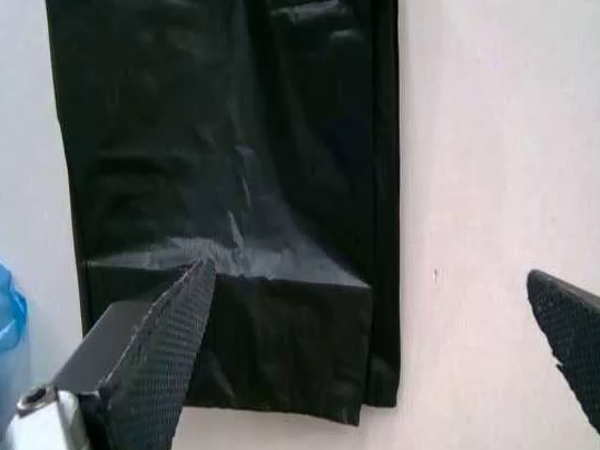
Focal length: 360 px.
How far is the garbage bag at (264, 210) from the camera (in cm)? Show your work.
Real span ≈ 33.8 cm
Opposite edges: (72, 210), (397, 210)
Apparent span = 397 − 72 = 325 px
Distance = focal length × real span ÷ apparent span = 360 × 33.8 ÷ 325 = 37.4 cm
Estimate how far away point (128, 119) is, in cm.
36.4
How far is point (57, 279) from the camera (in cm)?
54.9
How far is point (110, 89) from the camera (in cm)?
35.7
